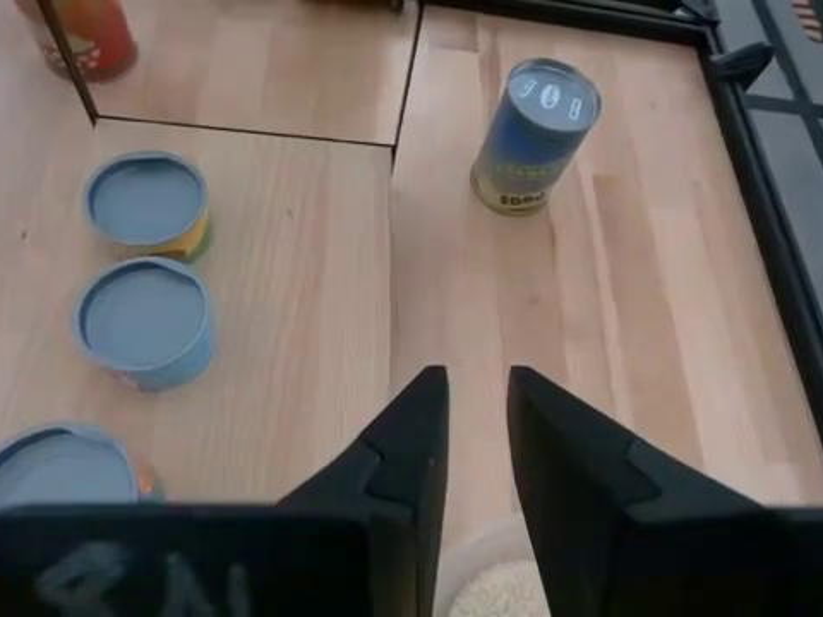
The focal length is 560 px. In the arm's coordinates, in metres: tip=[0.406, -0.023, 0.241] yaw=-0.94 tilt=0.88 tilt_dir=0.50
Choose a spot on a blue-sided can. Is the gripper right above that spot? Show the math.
Blue-sided can: at (549, 110)
Going straight down, the gripper lands at: (382, 544)
Error right in the image ~ 0.090 m
Error up in the image ~ 0.260 m
Image right, in the arm's axes = (cos(yaw), sin(yaw)) = (cos(-0.94), sin(-0.94)) = (0.590, -0.808)
Image up, in the arm's axes = (-sin(yaw), cos(yaw)) = (0.808, 0.590)
Move = error right * image right + error up * image up = 0.090 * (0.590, -0.808) + 0.260 * (0.808, 0.590) = (0.263, 0.081) m
New position = tip + move = (0.406, -0.023) + (0.263, 0.081) = (0.669, 0.058) m
Distance to move = sqrt(0.263**2 + 0.081**2) = 0.275 m
Lined up (within 0.02 m)? 0.275 >= 0.02, so no
